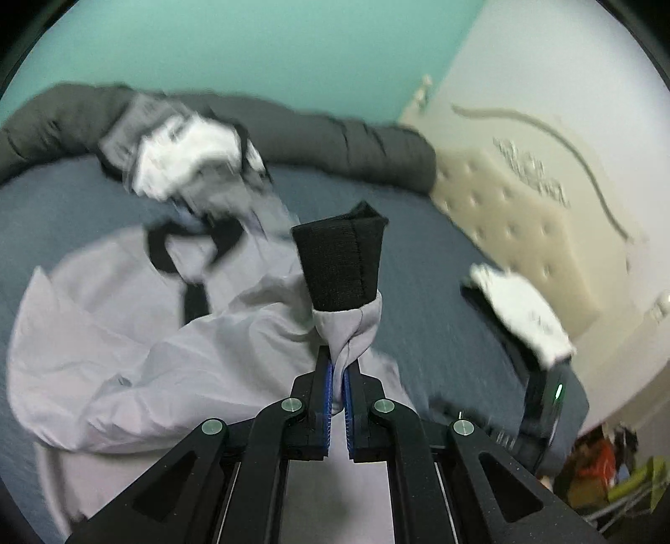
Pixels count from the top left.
[request] Guess how far the surface at (493, 419) is from the lens. No need to be exact.
[reply] 36 centimetres
[request] Guess how far the surface at (256, 219) is from the lens. No need to be exact.
[reply] 50 centimetres
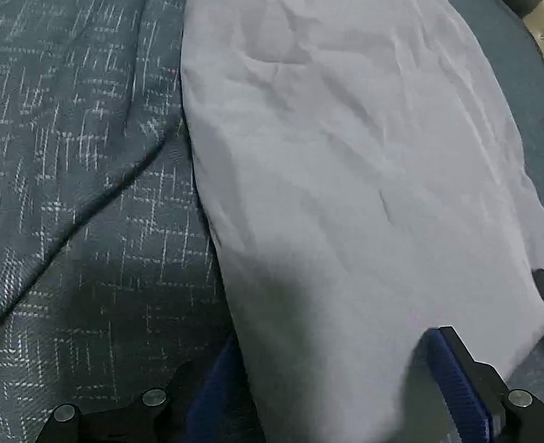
[request] Guess how far the surface at (250, 354) is from the lens. No need to be exact.
[reply] 11 centimetres
[request] Guess how far the surface at (245, 294) is from the lens. No need to be exact.
[reply] 11 centimetres
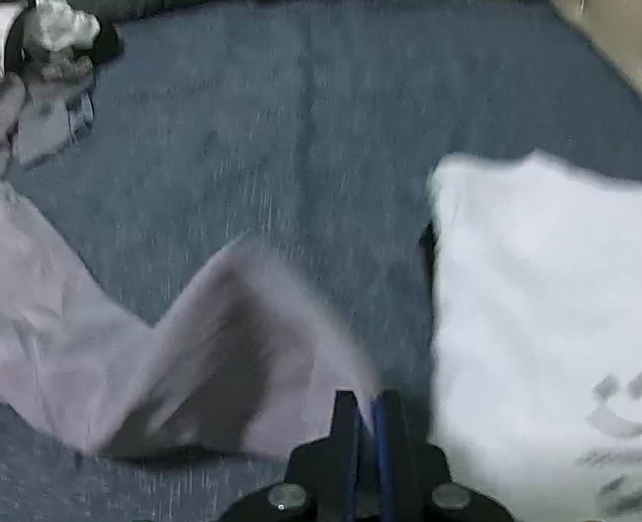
[request] Guess how far the surface at (469, 370) is from the lens. No need to be exact.
[reply] 20 centimetres
[request] Guess how far the surface at (36, 184) is from the lens. No need to be exact.
[reply] 47 centimetres
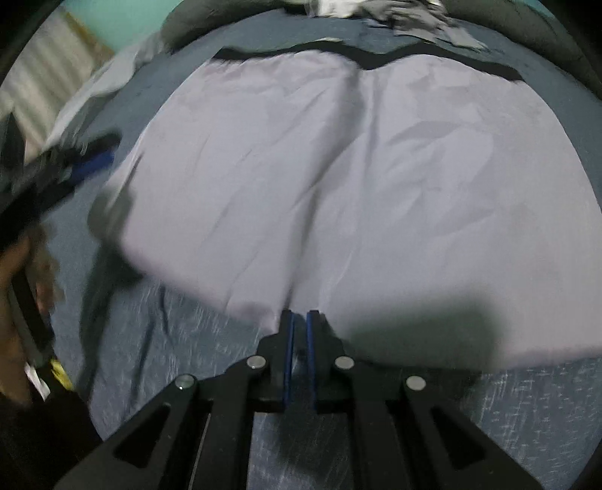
[request] Guess how far the surface at (199, 152) is from the lens. No need to be exact.
[reply] 16 centimetres
[request] Guess how far the surface at (245, 81) is from the lens. No need to be exact.
[reply] 18 centimetres
